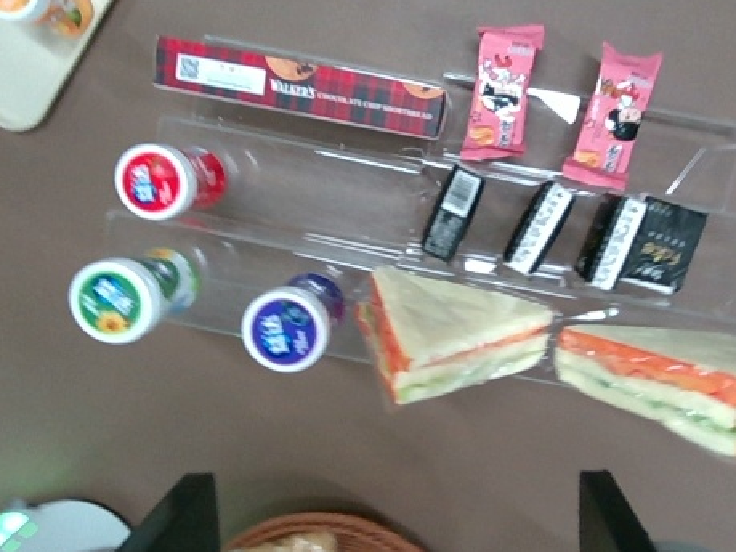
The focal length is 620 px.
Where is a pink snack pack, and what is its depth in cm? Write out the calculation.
Location: (602, 156)
Edges: (592, 185), (628, 57)
Apparent size = √((628 − 592)² + (185 − 57)²) = 133 px
True size ≈ 11.4 cm
Distance = focal length × true size ÷ apparent size = 620 × 11.4 ÷ 133 = 53.1 cm
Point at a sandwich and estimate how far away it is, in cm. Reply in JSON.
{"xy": [441, 336], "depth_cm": 39.5}
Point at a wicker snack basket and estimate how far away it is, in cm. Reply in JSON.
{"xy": [374, 549], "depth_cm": 64.7}
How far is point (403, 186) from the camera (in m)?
0.602
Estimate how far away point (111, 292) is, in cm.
40.1
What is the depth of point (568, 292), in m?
0.489
